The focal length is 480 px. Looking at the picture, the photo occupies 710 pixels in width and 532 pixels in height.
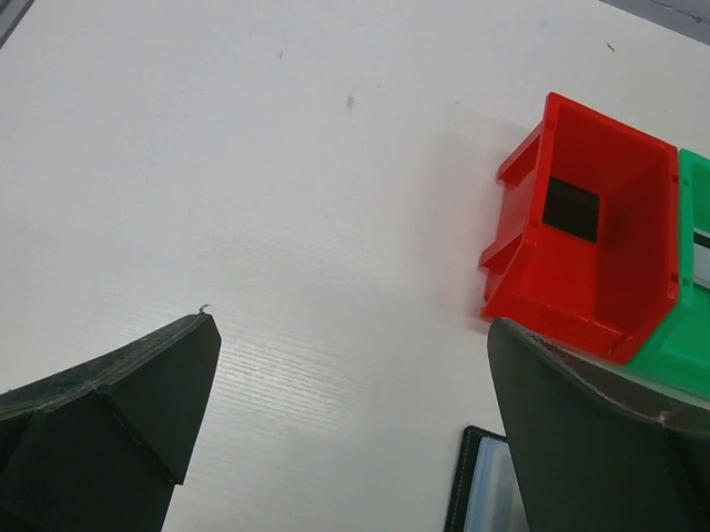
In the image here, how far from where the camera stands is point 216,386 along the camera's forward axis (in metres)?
0.317

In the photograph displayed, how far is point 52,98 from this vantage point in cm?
36.6

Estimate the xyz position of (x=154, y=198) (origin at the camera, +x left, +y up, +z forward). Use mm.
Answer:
(146, 49, 354)

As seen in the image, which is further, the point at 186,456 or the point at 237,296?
the point at 237,296

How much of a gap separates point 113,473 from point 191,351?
0.134ft

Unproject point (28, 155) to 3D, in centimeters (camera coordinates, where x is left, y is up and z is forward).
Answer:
(23.3, 7.9, 34.6)

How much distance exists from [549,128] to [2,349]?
15.77 inches

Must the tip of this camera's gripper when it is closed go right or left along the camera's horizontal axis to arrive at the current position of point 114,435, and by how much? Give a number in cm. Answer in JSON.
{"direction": "left", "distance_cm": 4.4}

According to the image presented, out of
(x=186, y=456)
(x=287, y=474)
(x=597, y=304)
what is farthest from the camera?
(x=597, y=304)

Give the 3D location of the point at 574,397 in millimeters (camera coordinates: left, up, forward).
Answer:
(-39, -24, 85)

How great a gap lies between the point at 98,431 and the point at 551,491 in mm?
87

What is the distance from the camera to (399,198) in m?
0.401

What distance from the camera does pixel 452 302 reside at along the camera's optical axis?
37.7 centimetres

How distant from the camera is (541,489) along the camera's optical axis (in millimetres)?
100

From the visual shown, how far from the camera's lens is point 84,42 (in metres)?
0.389

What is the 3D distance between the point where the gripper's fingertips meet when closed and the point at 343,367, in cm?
19.8

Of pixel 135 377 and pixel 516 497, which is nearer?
pixel 135 377

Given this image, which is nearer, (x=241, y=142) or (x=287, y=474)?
(x=287, y=474)

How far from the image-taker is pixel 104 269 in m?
0.329

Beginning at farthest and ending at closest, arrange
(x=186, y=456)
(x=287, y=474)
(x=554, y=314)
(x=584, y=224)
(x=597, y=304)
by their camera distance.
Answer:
(x=584, y=224) → (x=597, y=304) → (x=554, y=314) → (x=287, y=474) → (x=186, y=456)

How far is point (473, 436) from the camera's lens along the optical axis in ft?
1.103

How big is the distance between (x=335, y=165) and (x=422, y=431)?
21.9 centimetres

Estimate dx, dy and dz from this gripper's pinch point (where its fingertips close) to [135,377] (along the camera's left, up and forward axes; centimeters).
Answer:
(4.4, -0.5, -5.1)

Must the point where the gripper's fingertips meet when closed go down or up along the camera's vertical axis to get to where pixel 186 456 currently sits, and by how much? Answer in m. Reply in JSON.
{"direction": "down", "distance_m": 0.031}

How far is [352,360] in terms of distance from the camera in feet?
1.124

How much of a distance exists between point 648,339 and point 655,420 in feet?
1.058

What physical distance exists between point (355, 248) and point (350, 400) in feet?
0.378
